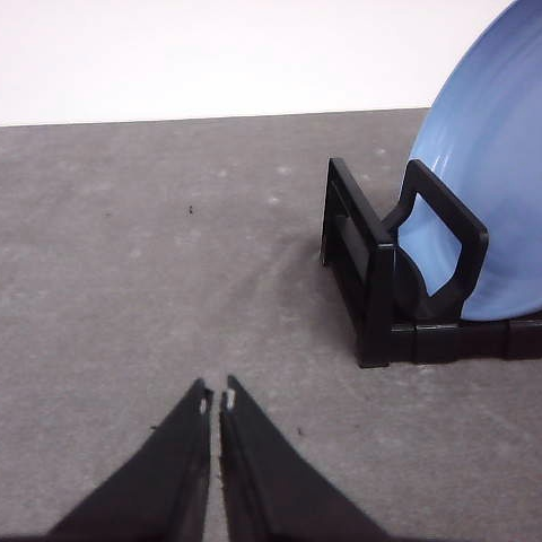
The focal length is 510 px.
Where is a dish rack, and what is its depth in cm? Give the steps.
Pixel: (402, 324)
Opposite edges: (435, 175), (446, 362)
Size in pixels = √((446 - 435)² + (362 - 175)²) = 187 px
True size ≈ 11.2 cm
Depth = focal length × true size / size in pixels = 510 × 11.2 / 187 = 30.5 cm
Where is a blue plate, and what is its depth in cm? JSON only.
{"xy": [490, 134], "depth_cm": 33.9}
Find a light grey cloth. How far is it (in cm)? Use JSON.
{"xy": [106, 293], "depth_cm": 36.6}
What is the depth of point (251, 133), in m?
0.642
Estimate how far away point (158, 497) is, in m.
0.076
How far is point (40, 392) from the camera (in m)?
0.287
